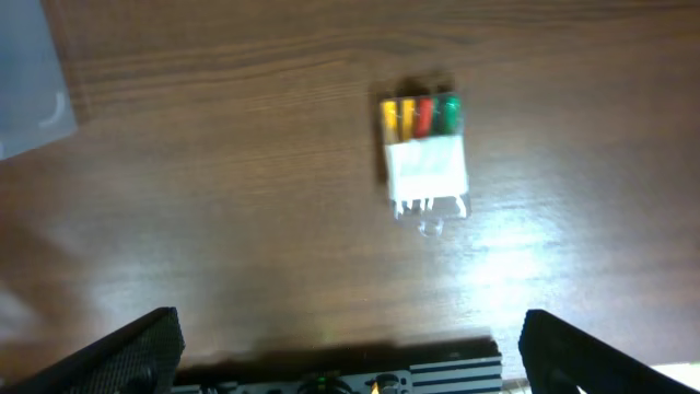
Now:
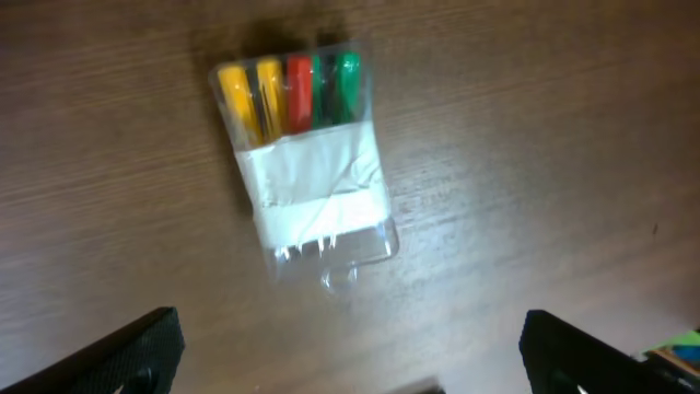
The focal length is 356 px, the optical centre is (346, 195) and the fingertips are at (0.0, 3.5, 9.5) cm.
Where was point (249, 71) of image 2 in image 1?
[399, 104]
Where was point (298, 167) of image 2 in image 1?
[416, 156]
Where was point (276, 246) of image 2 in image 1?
[397, 199]
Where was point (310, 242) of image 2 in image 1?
[417, 200]
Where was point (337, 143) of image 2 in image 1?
[440, 146]
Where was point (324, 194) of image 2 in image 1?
[429, 172]
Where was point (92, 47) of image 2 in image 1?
[323, 87]
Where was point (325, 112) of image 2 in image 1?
[436, 128]
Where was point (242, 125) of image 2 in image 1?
[390, 131]
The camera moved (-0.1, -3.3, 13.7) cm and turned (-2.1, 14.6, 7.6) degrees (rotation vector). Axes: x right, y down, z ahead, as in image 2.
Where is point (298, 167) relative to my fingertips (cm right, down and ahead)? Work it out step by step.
Match in image 1: (416, 156)
Lens distortion: small
With the camera's turn undone = (416, 156) rotated by (2.1, -14.6, -7.6) degrees = (318, 141)
Parallax in y = 141 - 167 = -26 px
Pixels from centre = 141 - 195 = -54 px
Depth = (focal length * move down - pixels from centre * move ahead) / parallax = (356 * (-3.3) - (-54) * 13.7) / (-26) = (-1174.8 - (-739.8)) / (-26) = -435 / (-26) = 16.7 cm
Right of the camera = (x - centre x) * depth / focal length = (298 - 346) * 16.7 / 356 = -2.3 cm
Down from the camera = (y - centre y) * depth / focal length = (167 - 195) * 16.7 / 356 = -1.3 cm
Offset = (right, down, depth) - fingertips = (-2.3, -1.3, 16.7) - (0.0, 3.5, 9.5) = (-2.3, -4.8, 7.2) cm
Between the fingers? no
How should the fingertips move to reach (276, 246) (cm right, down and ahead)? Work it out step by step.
Match in image 1: (397, 199)
Lens distortion: small
With the camera's turn undone = (397, 199) rotated by (2.1, -14.6, -7.6) degrees = (305, 185)
Parallax in y = 185 - 246 = -61 px
Pixels from centre = 185 - 195 = -10 px
Depth = (focal length * move down - pixels from centre * move ahead) / parallax = (356 * (-3.3) - (-10) * 13.7) / (-61) = (-1174.8 - (-137)) / (-61) = -1037.8 / (-61) = 17.0 cm
Right of the camera = (x - centre x) * depth / focal length = (276 - 346) * 17.0 / 356 = -3.3 cm
Down from the camera = (y - centre y) * depth / focal length = (246 - 195) * 17.0 / 356 = 2.4 cm
Offset = (right, down, depth) - fingertips = (-3.3, 2.4, 17.0) - (0.0, 3.5, 9.5) = (-3.3, -1.1, 7.5) cm
Between the fingers? no
